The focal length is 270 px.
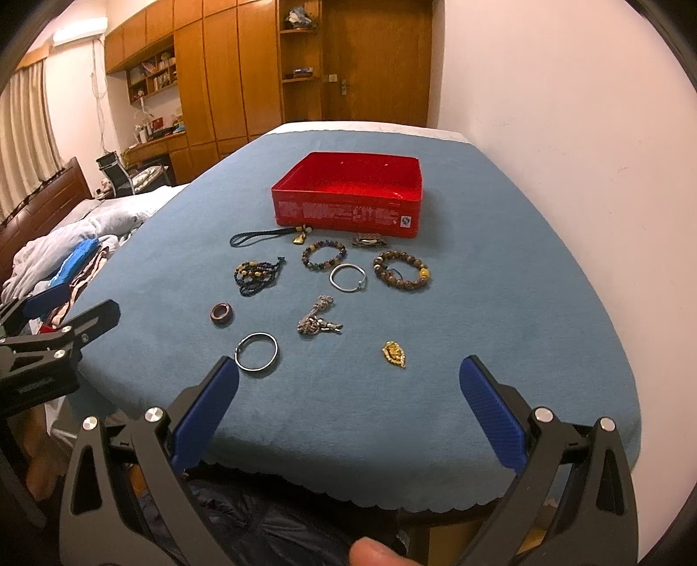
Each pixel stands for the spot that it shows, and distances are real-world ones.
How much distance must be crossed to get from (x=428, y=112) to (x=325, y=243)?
106.64 inches

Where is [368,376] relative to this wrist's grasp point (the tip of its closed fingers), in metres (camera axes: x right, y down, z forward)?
(0.018, 0.053, 0.120)

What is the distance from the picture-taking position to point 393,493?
17.0 cm

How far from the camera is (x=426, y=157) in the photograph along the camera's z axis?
2.508 feet

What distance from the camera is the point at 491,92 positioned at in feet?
2.622

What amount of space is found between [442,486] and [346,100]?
2.997 m

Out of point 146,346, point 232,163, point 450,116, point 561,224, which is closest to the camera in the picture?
point 146,346

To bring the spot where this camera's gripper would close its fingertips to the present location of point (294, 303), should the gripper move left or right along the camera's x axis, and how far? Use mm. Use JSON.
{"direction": "left", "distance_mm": 67}

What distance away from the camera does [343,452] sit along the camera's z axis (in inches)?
7.76

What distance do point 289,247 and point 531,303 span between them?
0.370m

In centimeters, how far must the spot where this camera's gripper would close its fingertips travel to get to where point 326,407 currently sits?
12.6

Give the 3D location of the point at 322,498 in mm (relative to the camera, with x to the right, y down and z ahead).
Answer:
(-24, 190, 180)

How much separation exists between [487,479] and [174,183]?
11.166ft

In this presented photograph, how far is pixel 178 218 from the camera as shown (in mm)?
501

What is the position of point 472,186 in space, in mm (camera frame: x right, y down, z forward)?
(315, -252, 600)

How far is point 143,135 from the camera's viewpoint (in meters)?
2.166

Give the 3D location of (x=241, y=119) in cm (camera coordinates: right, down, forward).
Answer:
(-100.8, -154.0, 198.6)

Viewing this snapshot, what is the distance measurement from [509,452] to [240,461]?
8.80 inches

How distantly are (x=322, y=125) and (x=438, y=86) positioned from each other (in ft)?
4.643

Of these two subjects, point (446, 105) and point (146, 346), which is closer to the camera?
point (146, 346)

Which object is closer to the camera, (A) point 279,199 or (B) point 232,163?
(A) point 279,199

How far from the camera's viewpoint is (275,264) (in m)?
0.363

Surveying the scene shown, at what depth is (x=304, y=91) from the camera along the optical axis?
79.43 inches

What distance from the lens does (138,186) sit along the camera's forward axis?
171.9 centimetres

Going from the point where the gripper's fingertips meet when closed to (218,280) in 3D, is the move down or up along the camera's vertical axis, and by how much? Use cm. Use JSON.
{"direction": "up", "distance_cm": 4.3}

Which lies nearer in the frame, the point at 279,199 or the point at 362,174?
the point at 279,199

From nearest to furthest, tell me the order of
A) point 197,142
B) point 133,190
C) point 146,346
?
point 146,346 < point 133,190 < point 197,142
